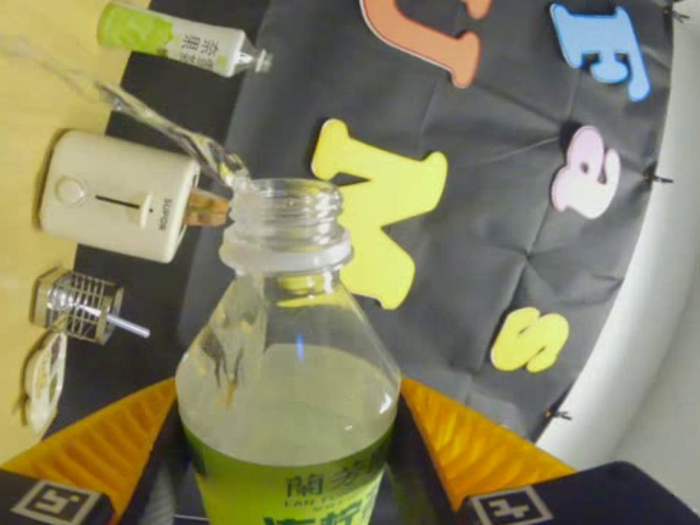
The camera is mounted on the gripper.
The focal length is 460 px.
Operator: Does the point at (210, 463) appear closer to the camera than the point at (480, 402) in this picture? Yes or no?
Robot: yes
Operator: Camera-to-point at (293, 170) range? [cm]
Robot: 77.5
Operator: Find the depth of the point at (423, 340). [cm]
Robot: 102.2
Operator: how about the point at (279, 92), is it farther than 40 cm from the camera
Yes or no?
Robot: yes
Operator: what is distance of the point at (268, 236) to the camera
[cm]
Robot: 10.6
